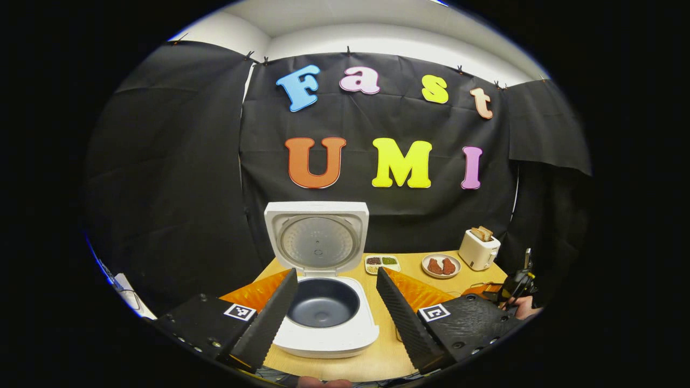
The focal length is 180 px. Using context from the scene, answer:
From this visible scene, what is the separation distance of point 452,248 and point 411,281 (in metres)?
1.015

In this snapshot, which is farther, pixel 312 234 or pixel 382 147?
pixel 382 147

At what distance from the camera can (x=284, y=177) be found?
86.2cm

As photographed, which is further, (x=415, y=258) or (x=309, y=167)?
(x=309, y=167)

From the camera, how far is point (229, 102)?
63.0 centimetres

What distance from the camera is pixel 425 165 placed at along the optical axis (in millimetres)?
834

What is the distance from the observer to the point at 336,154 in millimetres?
839

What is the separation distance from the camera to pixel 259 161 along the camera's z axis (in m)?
0.830

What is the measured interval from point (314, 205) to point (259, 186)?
0.643 meters

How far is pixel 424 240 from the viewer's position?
35.76 inches

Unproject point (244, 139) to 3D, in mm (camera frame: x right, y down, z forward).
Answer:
(-551, -356, 789)

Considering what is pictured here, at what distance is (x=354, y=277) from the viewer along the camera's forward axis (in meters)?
0.600

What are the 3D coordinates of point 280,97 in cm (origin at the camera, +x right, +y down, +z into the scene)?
(-36.0, -62.8, 76.7)

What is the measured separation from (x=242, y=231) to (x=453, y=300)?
3.318 feet

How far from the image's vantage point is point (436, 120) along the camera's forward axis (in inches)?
30.15

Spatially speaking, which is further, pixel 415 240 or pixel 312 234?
pixel 415 240

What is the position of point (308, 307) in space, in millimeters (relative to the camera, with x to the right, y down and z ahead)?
(-102, 363, 386)

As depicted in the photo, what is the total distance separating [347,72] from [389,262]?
44.29 inches

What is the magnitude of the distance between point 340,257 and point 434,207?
67.9cm

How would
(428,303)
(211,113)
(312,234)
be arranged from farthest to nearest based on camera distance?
1. (211,113)
2. (312,234)
3. (428,303)

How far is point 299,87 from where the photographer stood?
750 millimetres

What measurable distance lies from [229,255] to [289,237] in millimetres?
648

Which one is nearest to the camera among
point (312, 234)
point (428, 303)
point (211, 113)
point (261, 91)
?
point (428, 303)
